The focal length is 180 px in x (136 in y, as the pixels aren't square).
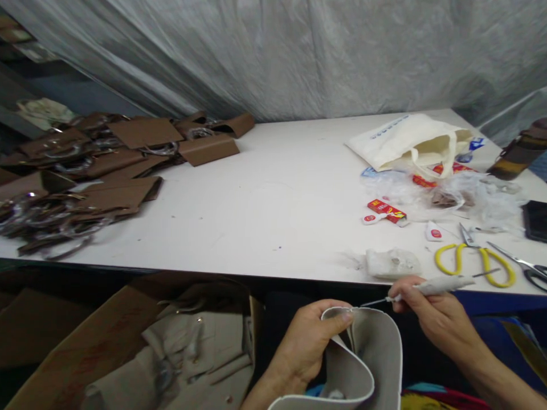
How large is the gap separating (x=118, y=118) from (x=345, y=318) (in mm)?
1536

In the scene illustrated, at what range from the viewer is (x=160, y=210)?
754mm

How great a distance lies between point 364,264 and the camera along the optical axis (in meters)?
0.338

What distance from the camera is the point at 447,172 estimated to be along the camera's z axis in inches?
17.96

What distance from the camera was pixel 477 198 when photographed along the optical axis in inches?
13.33

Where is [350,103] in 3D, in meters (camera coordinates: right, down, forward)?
(0.459, -0.812, 1.010)

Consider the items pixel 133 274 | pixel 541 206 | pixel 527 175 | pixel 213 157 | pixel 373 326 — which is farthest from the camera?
pixel 213 157

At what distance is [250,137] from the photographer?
3.754 feet

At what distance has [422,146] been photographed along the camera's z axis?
0.595 metres

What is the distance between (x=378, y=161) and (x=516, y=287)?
53.4 centimetres

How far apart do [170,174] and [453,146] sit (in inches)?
44.67

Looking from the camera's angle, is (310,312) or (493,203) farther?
(493,203)

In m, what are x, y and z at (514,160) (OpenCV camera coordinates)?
(0.677, -0.173, 0.356)

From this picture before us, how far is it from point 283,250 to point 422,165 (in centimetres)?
60.3

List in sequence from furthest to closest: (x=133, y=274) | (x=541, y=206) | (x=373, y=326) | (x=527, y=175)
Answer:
(x=133, y=274) > (x=527, y=175) > (x=541, y=206) > (x=373, y=326)

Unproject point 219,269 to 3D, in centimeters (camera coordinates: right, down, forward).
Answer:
(-12.3, 21.1, 49.3)

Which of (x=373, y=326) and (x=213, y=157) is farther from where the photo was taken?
(x=213, y=157)

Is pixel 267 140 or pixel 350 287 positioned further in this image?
pixel 267 140

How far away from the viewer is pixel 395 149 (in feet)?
1.790

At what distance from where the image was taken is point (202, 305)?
2.835 feet

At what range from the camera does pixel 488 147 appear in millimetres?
533

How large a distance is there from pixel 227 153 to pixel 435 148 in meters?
0.929

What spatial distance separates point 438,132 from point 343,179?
14.69 inches
